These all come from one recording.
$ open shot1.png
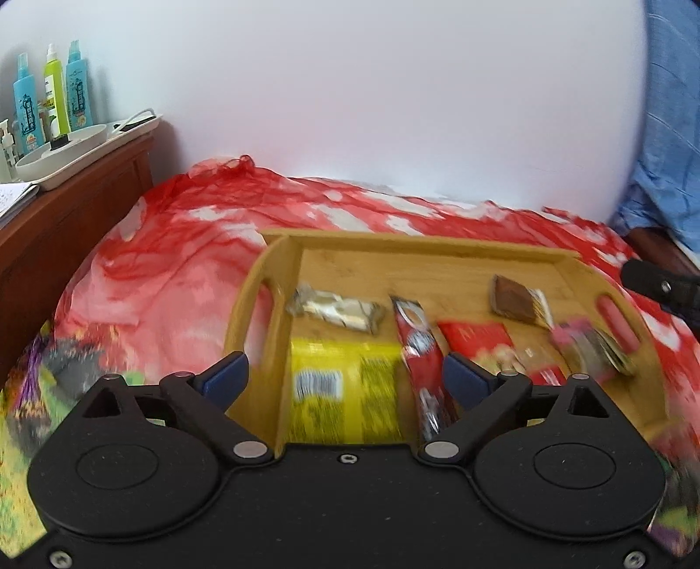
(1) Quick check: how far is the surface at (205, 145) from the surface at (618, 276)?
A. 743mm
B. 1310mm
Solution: A.
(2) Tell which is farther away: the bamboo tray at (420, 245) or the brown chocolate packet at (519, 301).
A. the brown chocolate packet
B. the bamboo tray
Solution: B.
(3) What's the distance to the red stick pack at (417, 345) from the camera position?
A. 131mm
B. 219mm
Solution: B.
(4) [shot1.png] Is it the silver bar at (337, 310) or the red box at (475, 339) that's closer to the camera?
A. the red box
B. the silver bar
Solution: A.
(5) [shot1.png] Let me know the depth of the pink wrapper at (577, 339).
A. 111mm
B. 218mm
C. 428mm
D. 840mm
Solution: B.
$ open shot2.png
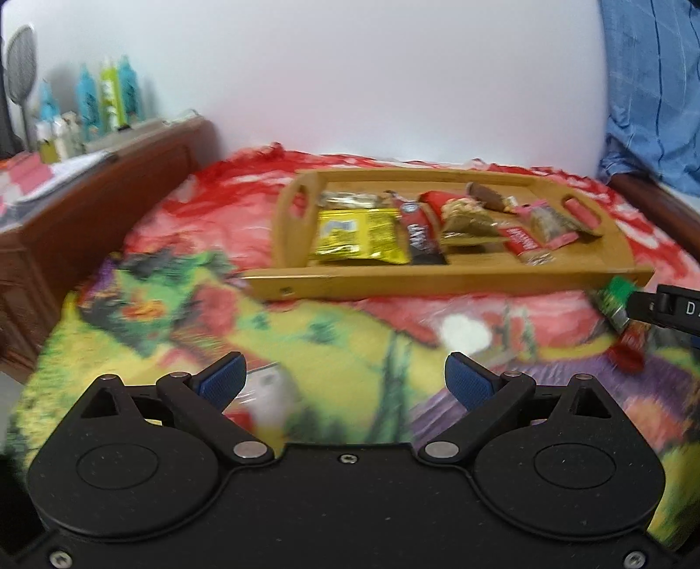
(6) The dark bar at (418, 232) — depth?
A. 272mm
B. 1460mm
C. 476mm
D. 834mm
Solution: A.
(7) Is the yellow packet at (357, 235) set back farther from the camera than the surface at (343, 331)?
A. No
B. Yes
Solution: B.
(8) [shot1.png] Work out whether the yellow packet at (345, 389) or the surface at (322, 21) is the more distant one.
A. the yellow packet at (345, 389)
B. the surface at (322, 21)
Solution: B.
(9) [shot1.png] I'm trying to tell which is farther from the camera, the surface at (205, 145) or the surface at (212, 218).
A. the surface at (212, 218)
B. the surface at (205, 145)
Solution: B.
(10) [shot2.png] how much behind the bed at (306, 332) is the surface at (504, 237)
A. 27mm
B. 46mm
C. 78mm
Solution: B.
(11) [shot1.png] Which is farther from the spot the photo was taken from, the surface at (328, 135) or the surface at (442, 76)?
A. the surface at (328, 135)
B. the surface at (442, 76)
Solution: A.
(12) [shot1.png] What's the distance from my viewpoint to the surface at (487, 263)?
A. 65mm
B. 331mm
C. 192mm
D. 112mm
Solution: B.
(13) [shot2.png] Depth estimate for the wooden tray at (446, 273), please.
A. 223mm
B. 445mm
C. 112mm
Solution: A.
